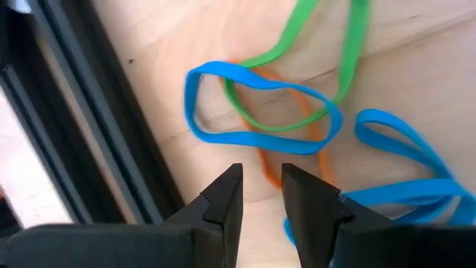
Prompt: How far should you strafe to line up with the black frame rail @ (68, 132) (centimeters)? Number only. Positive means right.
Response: -11.3

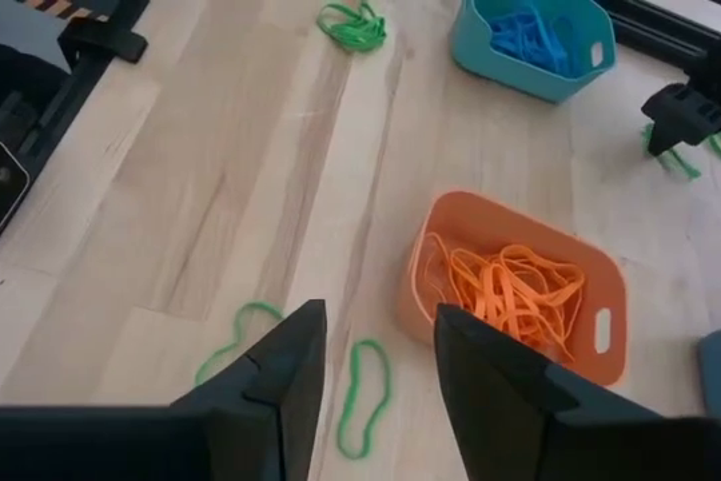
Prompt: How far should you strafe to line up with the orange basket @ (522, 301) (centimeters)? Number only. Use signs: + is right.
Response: 11.4

